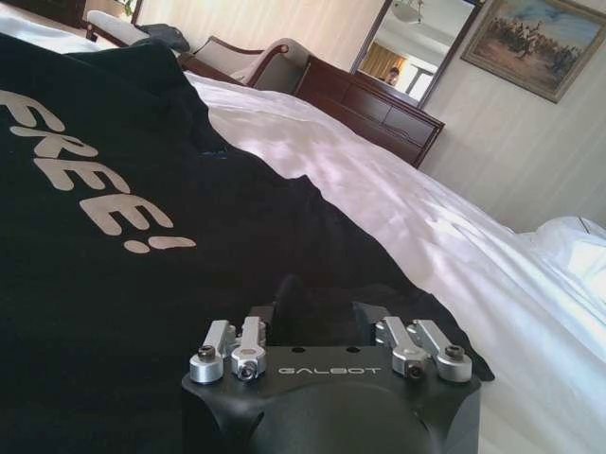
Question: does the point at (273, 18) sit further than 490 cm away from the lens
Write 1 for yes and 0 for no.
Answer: 0

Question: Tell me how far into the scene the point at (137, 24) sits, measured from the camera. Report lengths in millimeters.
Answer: Looks like 3784 mm.

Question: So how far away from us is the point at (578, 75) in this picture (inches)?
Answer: The depth is 104.2 in.

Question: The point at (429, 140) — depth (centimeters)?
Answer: Roughly 264.9 cm from the viewpoint.

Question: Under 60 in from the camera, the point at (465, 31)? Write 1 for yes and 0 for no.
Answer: 0

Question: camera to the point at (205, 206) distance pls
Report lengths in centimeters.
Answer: 28.8 cm or so.

